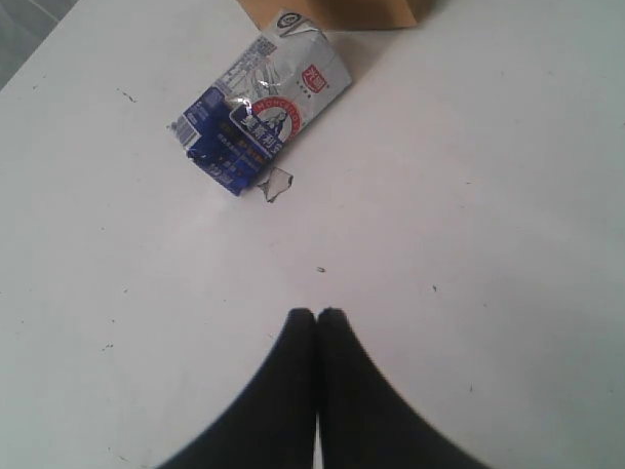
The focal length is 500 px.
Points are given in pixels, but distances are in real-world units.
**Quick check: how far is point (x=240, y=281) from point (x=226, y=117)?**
9.0cm

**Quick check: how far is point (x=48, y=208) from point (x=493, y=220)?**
36.3cm

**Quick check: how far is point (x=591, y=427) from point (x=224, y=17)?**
38.2cm

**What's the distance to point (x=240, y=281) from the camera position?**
28.0cm

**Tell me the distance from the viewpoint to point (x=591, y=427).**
17.2cm

